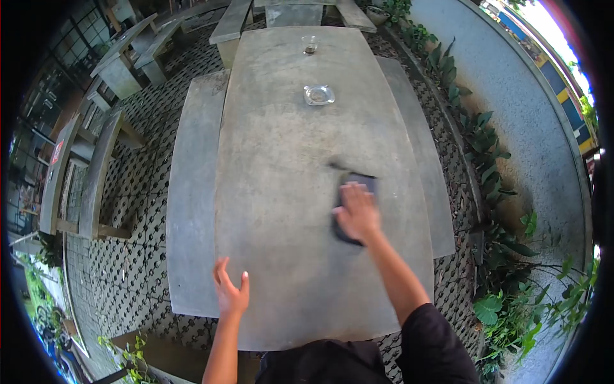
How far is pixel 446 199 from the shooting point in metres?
0.872

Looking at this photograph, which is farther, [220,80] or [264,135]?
[220,80]

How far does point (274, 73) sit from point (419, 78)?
1896 mm

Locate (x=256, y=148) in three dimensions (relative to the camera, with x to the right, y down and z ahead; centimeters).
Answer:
(-16.3, -16.4, 60.2)

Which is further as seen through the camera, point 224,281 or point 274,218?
point 274,218

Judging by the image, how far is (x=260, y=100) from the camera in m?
0.648

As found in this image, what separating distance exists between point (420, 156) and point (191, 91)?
58.25 inches

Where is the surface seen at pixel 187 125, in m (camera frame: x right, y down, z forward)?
(-0.682, -0.427, 0.916)

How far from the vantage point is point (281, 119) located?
635 millimetres

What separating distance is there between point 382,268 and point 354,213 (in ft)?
0.580

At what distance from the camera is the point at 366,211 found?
0.542 metres

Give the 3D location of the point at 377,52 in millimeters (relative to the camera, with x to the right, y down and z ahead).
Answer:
(827, -1728, 1707)

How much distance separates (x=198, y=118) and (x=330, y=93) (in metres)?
0.766

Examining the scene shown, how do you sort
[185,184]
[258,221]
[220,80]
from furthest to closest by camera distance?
1. [220,80]
2. [185,184]
3. [258,221]

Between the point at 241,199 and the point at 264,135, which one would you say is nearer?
the point at 241,199

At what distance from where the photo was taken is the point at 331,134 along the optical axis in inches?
24.69

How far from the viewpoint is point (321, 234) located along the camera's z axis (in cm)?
54.3

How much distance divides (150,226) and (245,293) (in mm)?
1339

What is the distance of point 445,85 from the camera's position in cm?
153.5

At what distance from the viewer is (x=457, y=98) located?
1393 mm

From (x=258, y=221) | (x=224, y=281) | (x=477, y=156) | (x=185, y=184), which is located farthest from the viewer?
(x=477, y=156)

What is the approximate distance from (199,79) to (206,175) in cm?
76.6

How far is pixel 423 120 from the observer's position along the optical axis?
0.977 m
